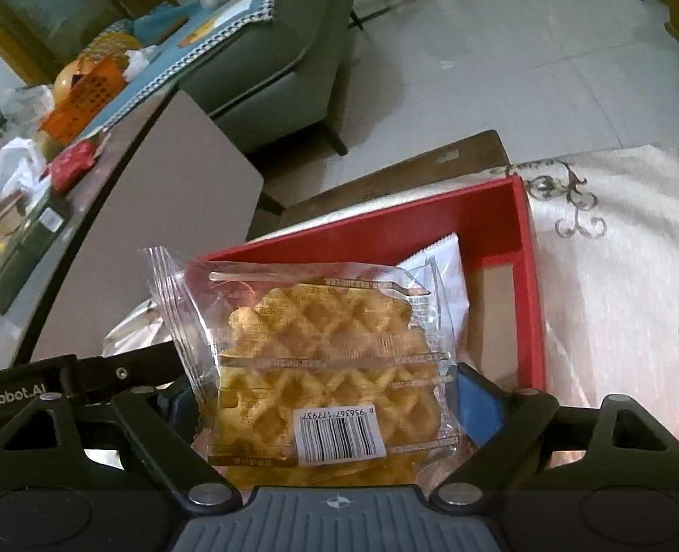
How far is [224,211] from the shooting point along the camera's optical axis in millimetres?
748

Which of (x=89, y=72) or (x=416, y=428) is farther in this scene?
(x=89, y=72)

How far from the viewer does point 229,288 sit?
0.133 meters

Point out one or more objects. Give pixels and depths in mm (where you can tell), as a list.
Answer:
- wrapped waffle pack [322,364]: 123 mm
- red tray [523,251]
- tablecloth [650,313]: 202 mm
- white packet [444,279]: 262 mm

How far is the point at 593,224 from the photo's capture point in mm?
255

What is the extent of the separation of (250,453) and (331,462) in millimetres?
23

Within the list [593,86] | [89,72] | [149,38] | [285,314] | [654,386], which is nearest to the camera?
[285,314]

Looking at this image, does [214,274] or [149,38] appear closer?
[214,274]

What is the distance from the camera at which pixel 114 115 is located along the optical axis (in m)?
0.840

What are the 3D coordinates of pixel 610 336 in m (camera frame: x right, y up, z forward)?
(0.160, -0.036, 0.211)

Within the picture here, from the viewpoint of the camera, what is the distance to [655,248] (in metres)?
0.219

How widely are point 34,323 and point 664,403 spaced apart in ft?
1.894

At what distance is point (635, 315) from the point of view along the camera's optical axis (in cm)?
20.8

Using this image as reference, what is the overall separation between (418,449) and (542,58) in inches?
39.95

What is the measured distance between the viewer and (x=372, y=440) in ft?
0.374

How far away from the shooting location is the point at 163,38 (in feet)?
4.344

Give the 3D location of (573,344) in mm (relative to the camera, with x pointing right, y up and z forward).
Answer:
(139, -41, 222)

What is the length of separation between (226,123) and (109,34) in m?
0.645
